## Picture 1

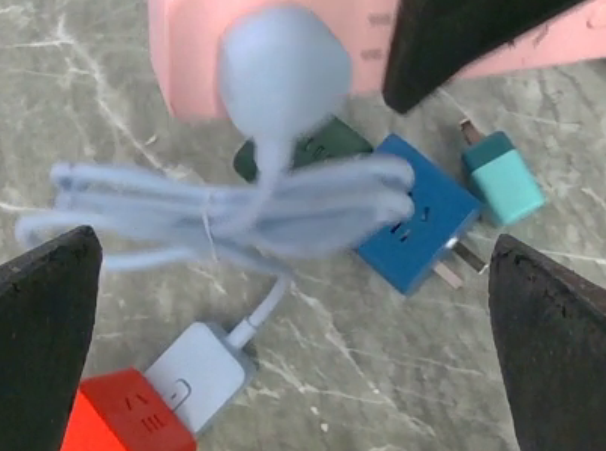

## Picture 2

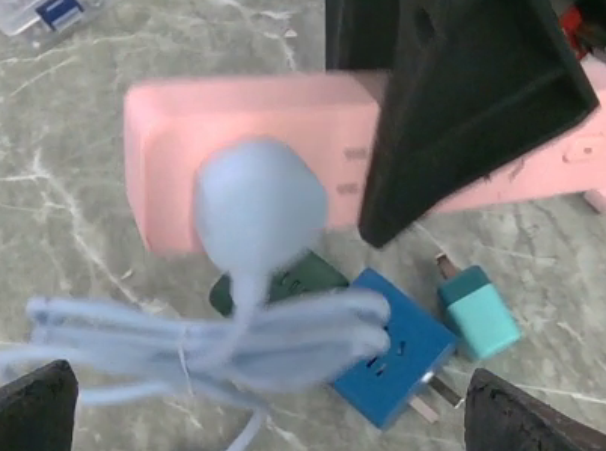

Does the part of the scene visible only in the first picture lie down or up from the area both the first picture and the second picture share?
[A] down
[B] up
A
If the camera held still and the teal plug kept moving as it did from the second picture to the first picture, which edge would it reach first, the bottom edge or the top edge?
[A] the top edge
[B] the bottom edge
A
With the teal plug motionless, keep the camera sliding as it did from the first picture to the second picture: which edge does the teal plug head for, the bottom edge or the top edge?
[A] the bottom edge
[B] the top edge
A
